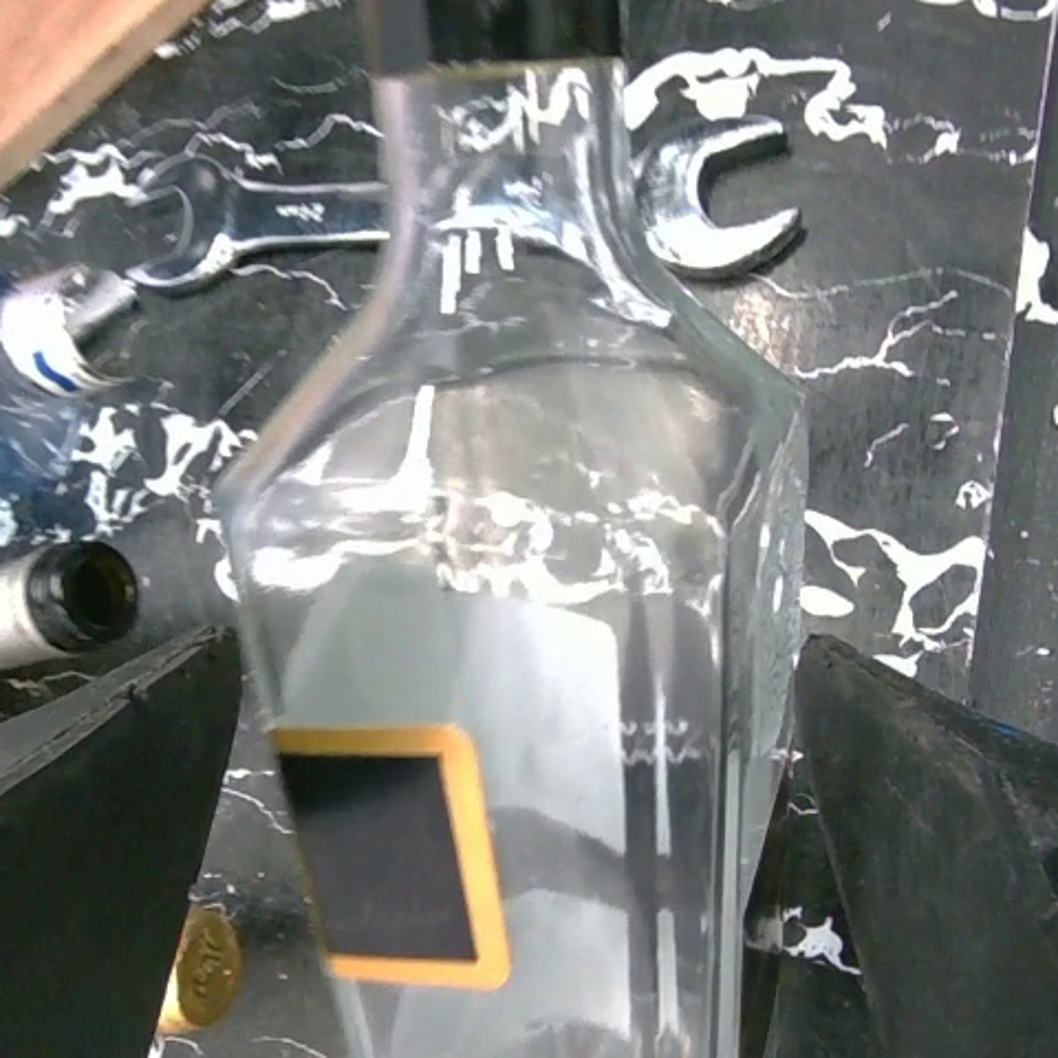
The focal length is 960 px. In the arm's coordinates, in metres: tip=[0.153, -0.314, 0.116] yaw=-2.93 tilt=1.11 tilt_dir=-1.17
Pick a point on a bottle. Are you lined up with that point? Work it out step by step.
Bottle: pixel (510, 501)
Going straight down, the gripper lands at: (514, 651)
Gap right in the image ~ 0.020 m
Gap up in the image ~ 0.011 m
Image right, in the arm's axes = (cos(yaw), sin(yaw)) = (cos(-2.93), sin(-2.93)) = (-0.978, -0.210)
Image up, in the arm's axes = (-sin(yaw), cos(yaw)) = (0.210, -0.978)
Move = gap right * image right + gap up * image up = 0.020 * (-0.978, -0.210) + 0.011 * (0.210, -0.978) = (-0.017, -0.015) m
New position = tip + move = (0.153, -0.314) + (-0.017, -0.015) = (0.136, -0.329) m
Distance to move = sqrt((-0.017)**2 + (-0.015)**2) = 0.023 m
Lined up (within 0.02 m)? 0.023 >= 0.02, so no
